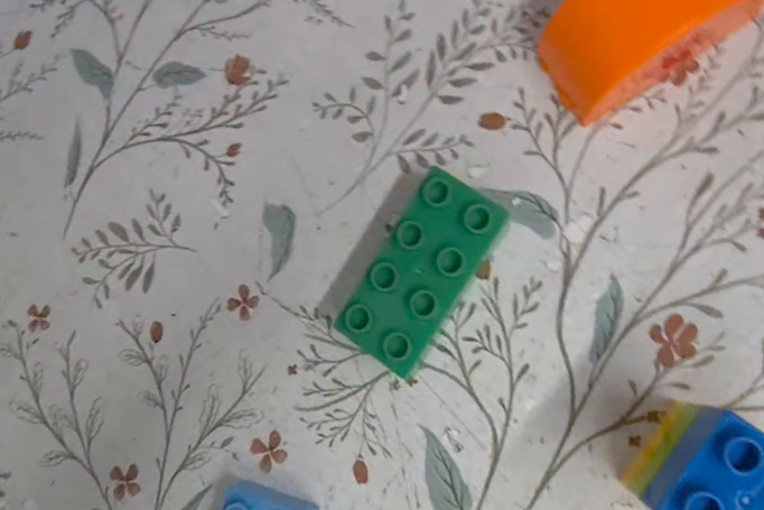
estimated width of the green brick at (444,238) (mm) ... 31
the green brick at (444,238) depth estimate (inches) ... 10.0
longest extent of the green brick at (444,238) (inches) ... 2.5
